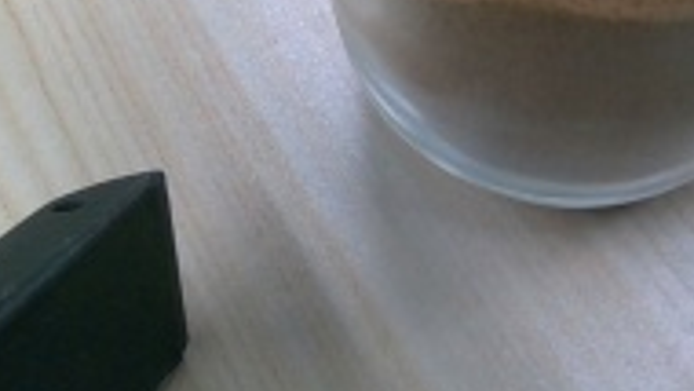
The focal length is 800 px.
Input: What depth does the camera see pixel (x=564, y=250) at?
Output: around 130 mm
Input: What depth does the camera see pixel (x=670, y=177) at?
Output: around 124 mm
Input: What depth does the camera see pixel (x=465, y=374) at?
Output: around 125 mm
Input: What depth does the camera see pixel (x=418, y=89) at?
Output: around 118 mm
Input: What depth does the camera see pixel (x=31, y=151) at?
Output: around 157 mm
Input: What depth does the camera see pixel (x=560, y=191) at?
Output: around 127 mm
